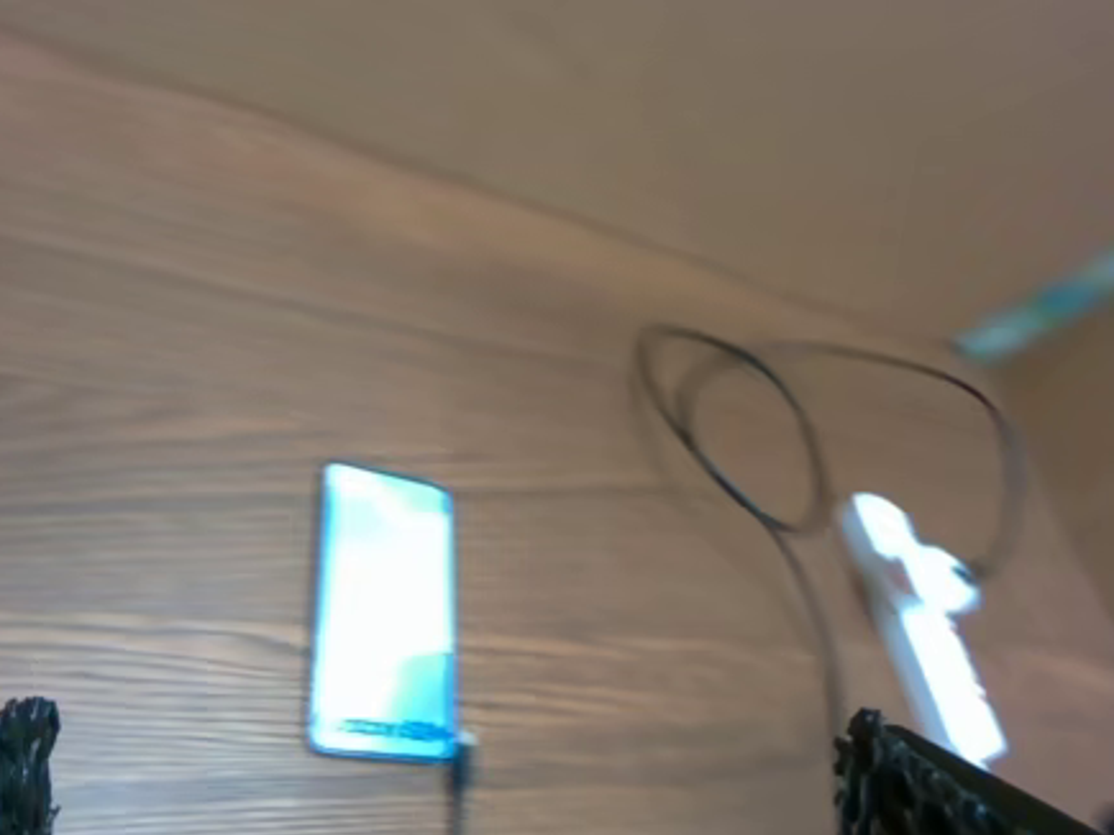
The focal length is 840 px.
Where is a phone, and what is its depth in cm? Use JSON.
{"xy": [382, 715], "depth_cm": 41.0}
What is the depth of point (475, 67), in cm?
58.2
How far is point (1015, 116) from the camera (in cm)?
69.1
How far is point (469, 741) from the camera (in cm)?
43.4
